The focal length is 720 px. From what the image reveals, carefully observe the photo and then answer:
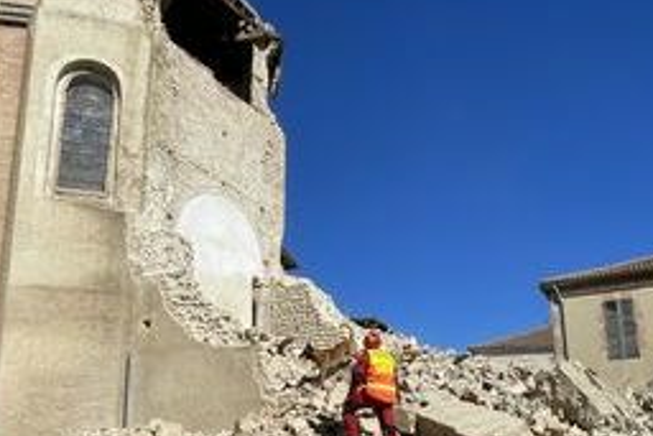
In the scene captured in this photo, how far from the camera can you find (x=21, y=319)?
10.8 m

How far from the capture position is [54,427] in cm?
1031

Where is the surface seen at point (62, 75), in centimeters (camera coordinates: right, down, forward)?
(-445, -232, 1276)

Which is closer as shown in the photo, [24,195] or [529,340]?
[24,195]

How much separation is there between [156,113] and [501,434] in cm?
872

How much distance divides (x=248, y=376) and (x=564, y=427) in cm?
421

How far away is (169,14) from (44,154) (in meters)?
5.68

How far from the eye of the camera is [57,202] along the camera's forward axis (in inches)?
461

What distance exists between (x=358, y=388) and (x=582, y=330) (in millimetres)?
16732

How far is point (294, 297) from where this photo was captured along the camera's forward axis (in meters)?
13.6

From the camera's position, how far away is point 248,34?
16515 mm

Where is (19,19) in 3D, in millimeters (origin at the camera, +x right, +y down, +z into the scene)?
(-5092, -3206, 12693)

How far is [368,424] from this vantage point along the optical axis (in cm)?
848

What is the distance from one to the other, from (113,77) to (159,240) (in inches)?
120

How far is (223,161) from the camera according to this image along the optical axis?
14.5 meters

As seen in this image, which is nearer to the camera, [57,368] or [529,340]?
[57,368]

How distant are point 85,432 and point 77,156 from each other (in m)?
4.67

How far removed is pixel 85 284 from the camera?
1121cm

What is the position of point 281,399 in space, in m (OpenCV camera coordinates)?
(-0.60, 2.49, 9.58)

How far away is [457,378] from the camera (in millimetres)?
10187
